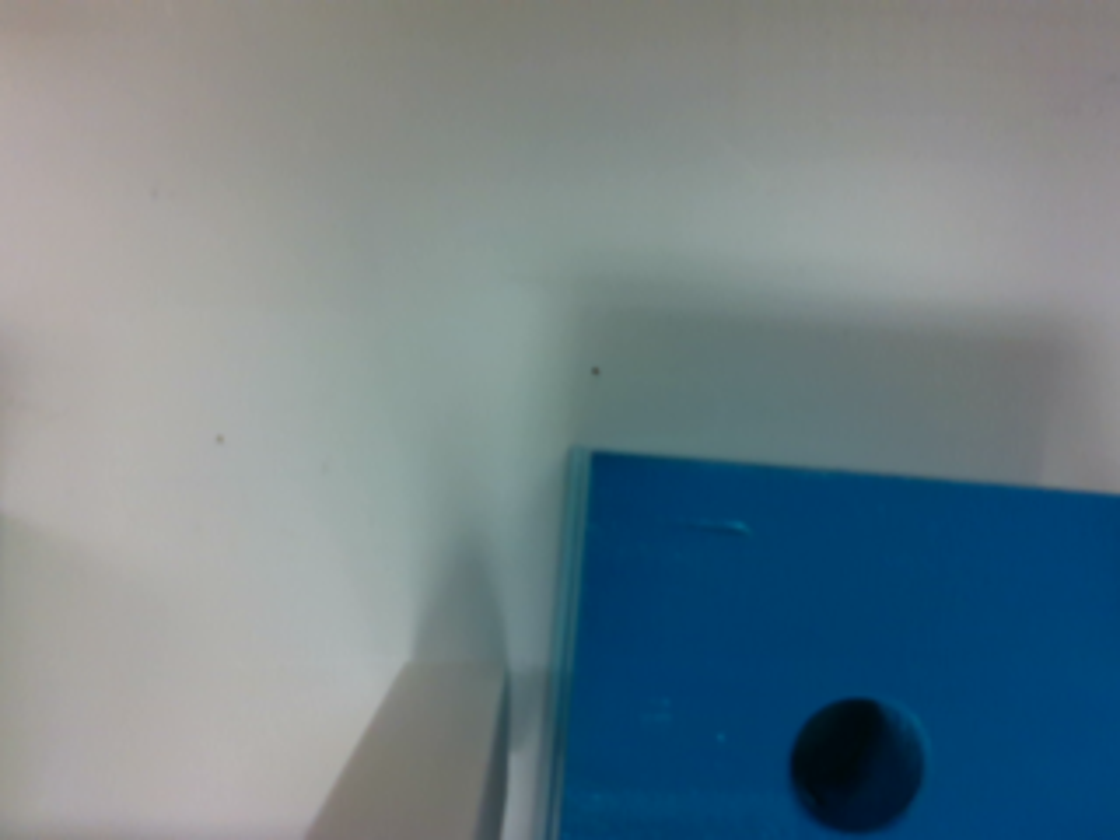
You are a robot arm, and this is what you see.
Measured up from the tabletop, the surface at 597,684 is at 3 centimetres.
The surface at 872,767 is 2 centimetres above the tabletop.
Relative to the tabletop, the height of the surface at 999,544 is 3 centimetres.
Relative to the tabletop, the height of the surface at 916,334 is 0 centimetres.
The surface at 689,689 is 3 centimetres above the tabletop.
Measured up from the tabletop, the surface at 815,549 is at 3 centimetres.
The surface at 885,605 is 3 centimetres above the tabletop.
